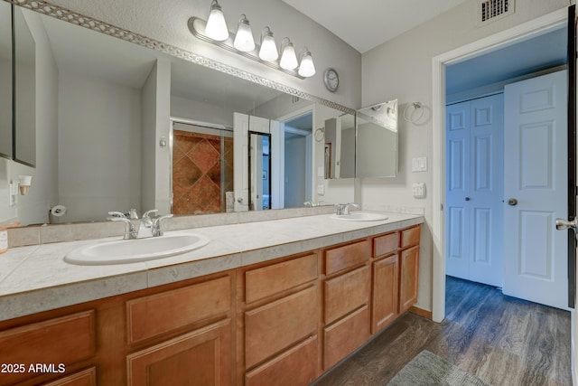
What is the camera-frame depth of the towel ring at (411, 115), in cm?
209.6
